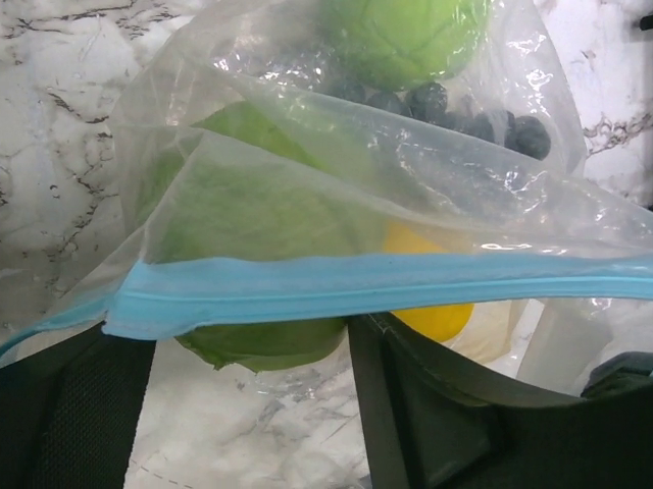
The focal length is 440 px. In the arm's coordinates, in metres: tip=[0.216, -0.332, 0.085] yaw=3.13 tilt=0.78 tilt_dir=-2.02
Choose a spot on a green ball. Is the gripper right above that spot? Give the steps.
Green ball: at (404, 43)
Going straight down, the gripper lands at: (253, 304)
Offset right in the image: about 0.092 m
Offset up in the image: about 0.104 m
Image right, in the arm's axes = (cos(yaw), sin(yaw)) = (cos(3.13), sin(3.13)) = (-1.000, 0.012)
Image up, in the arm's axes = (-sin(yaw), cos(yaw)) = (-0.012, -1.000)
Move = offset right * image right + offset up * image up = 0.092 * (-1.000, 0.012) + 0.104 * (-0.012, -1.000) = (-0.093, -0.103) m
Target = tip + move = (0.216, -0.332) + (-0.093, -0.103) = (0.123, -0.435) m
Length of the move = sqrt((-0.093)^2 + (-0.103)^2) = 0.139 m
Lined up (within 0.02 m)? 0.139 >= 0.02, so no
